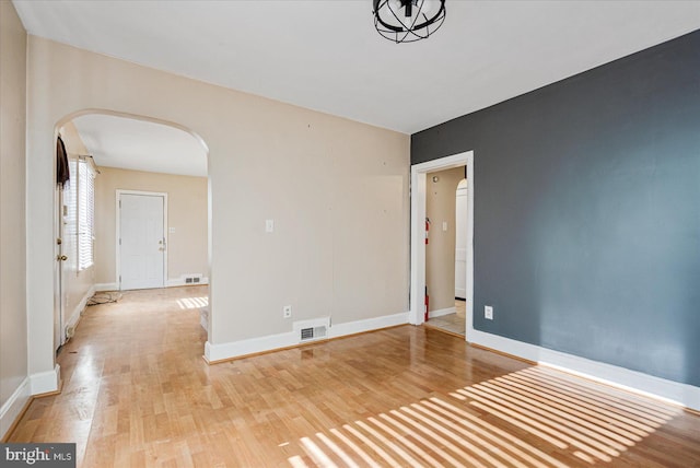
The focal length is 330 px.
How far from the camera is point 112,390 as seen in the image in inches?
96.3

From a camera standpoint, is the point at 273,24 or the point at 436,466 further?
the point at 273,24

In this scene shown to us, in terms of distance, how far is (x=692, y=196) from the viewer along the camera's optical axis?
2219 millimetres

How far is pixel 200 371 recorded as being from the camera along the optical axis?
2.81 meters

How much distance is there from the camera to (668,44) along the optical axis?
7.57 feet

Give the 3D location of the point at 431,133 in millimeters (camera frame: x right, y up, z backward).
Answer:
(1030, 1265, -4125)

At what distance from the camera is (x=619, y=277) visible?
254 cm

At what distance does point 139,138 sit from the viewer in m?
4.68

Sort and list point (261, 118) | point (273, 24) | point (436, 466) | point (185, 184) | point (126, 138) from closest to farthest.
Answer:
point (436, 466), point (273, 24), point (261, 118), point (126, 138), point (185, 184)

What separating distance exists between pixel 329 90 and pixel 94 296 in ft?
19.6

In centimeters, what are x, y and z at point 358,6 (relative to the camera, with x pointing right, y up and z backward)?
(5, 137, -197)

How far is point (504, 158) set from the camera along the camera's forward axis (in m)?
3.31

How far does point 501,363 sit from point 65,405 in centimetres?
344

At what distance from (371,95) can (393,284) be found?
231 centimetres

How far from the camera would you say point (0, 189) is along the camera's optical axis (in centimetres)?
187

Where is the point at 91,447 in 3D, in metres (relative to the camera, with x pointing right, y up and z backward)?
(-1.41, -1.17, -1.78)

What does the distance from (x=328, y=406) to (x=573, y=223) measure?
249 centimetres

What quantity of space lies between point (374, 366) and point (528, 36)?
2.84 m

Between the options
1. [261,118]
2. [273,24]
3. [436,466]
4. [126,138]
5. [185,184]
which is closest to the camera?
[436,466]

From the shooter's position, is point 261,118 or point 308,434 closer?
point 308,434

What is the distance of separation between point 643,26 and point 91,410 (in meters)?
4.43

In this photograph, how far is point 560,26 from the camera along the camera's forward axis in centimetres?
214
